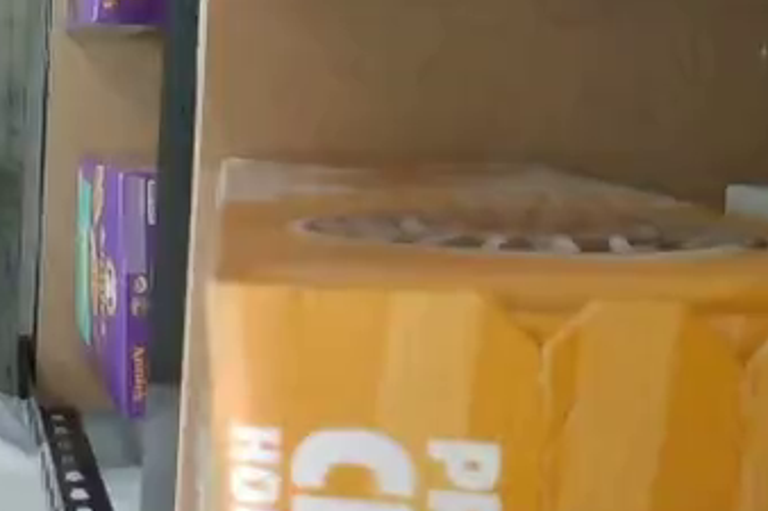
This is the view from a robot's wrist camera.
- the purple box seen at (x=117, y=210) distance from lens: 802 mm
